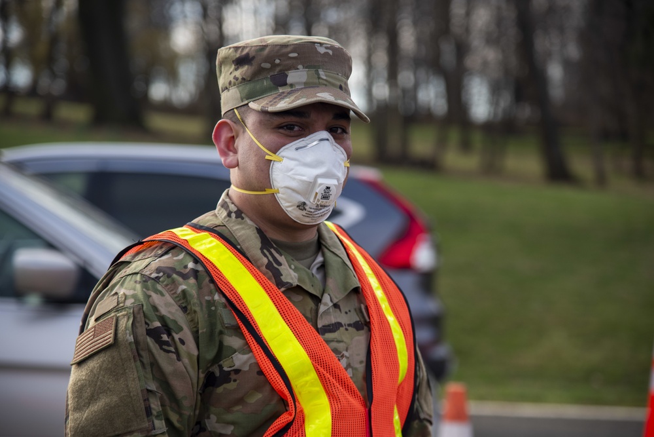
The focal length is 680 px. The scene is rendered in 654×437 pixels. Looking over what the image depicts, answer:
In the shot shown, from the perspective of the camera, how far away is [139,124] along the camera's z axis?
21.7 metres

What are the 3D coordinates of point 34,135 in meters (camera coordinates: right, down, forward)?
(-8.06, -2.29, 18.78)

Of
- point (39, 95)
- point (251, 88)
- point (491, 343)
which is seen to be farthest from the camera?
point (39, 95)

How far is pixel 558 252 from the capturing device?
39.0ft

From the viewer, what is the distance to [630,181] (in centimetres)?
2480

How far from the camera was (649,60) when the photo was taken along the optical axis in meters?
11.8

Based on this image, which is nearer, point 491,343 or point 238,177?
point 238,177

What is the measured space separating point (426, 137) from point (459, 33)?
14.1 meters

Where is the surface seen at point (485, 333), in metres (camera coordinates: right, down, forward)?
(1.96, 1.41, 8.41)

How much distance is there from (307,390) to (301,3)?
2725 cm

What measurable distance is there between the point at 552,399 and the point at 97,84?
18.5 metres

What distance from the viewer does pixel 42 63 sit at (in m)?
28.6

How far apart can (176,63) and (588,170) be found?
30133 millimetres

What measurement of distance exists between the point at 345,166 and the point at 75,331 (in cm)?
156

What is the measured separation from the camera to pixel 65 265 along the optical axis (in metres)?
2.78

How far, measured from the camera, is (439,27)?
88.9ft

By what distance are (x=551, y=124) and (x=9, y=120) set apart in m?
18.6

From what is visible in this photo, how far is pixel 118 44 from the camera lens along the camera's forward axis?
21484mm

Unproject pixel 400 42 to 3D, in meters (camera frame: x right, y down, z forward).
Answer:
(3.36, -8.03, 31.03)

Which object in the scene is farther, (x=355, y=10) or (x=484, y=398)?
(x=355, y=10)

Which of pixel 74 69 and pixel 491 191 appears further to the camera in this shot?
pixel 74 69

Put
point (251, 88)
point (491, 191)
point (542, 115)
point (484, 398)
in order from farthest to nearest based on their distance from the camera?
point (542, 115) → point (491, 191) → point (484, 398) → point (251, 88)

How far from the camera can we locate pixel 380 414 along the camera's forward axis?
5.93ft
